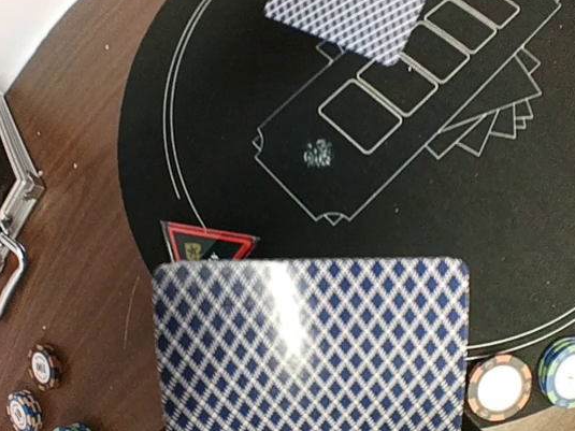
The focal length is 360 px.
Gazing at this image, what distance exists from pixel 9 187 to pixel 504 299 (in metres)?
0.387

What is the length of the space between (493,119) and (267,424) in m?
0.215

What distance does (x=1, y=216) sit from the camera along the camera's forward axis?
0.258 metres

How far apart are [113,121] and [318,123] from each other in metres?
0.177

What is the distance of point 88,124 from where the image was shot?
0.939ft

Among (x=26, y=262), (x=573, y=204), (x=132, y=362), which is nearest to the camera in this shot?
(x=573, y=204)

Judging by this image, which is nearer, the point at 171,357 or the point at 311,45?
the point at 171,357

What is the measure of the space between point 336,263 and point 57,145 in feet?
1.088

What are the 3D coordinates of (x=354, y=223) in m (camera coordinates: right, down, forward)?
(0.039, 0.004, 0.208)

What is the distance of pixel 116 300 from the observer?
24.4cm

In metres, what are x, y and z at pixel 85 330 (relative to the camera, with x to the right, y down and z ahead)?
(-0.162, 0.089, 0.248)

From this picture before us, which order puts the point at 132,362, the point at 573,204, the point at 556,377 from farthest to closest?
the point at 132,362 → the point at 573,204 → the point at 556,377

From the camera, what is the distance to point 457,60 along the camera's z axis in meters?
0.209

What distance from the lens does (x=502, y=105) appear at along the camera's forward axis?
19.6cm

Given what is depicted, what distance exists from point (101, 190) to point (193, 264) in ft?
0.797

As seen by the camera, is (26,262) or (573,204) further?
(26,262)

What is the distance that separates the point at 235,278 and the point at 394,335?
0.102 ft

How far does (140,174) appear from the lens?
10.05 inches

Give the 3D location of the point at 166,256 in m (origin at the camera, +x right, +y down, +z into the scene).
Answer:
(-0.083, 0.027, 0.236)

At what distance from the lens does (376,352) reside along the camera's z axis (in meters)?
0.061

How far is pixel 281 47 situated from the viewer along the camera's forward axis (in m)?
0.245

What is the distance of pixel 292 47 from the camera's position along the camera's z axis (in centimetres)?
24.2

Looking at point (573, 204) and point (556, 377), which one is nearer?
point (556, 377)
